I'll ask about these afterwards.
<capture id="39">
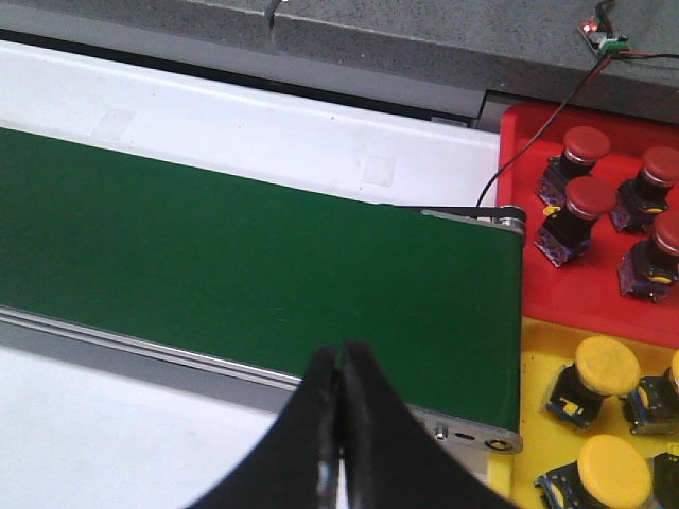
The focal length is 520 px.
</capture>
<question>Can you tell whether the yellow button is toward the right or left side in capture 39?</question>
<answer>Right.</answer>
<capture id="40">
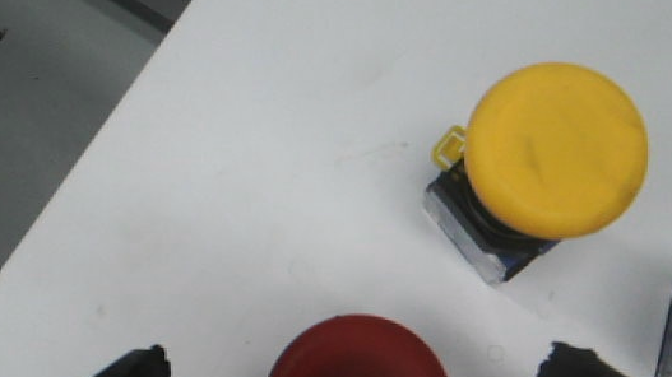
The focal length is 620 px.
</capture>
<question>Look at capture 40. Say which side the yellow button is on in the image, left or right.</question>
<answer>Right.</answer>
